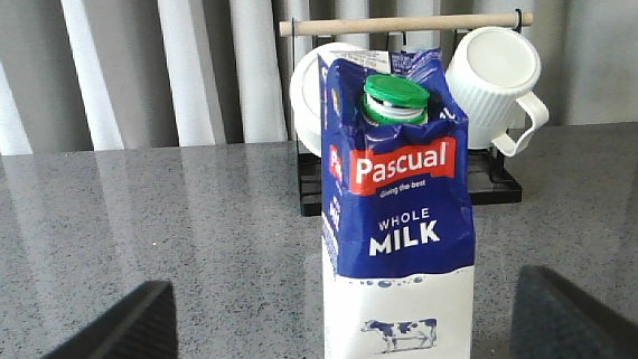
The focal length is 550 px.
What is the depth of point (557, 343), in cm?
9.6
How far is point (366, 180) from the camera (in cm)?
23.7
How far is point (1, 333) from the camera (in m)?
0.391
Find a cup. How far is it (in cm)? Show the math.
Pixel: (494, 69)
Endpoints: (479, 28), (520, 150)
Span in the image = √((520 - 479)² + (150 - 28)²) = 129 px
True span ≈ 11.8 cm
Distance = focal length · true span / span in the image = 550 · 11.8 / 129 = 50.3 cm
